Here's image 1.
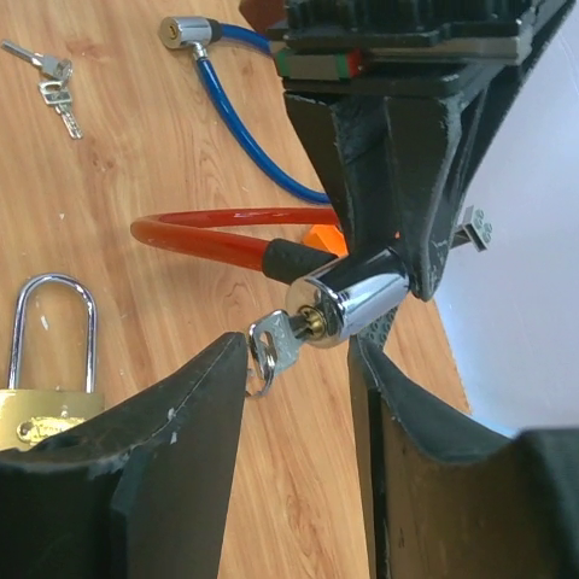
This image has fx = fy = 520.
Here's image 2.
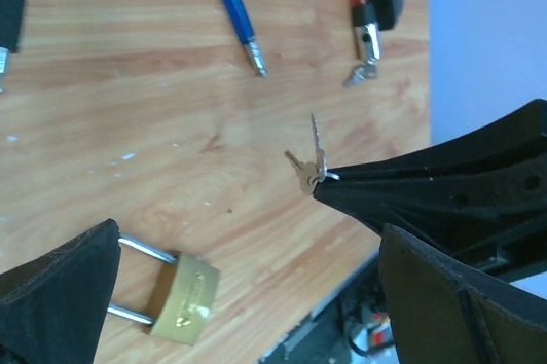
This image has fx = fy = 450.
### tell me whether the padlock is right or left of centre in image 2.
left

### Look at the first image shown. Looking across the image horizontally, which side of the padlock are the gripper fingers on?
right

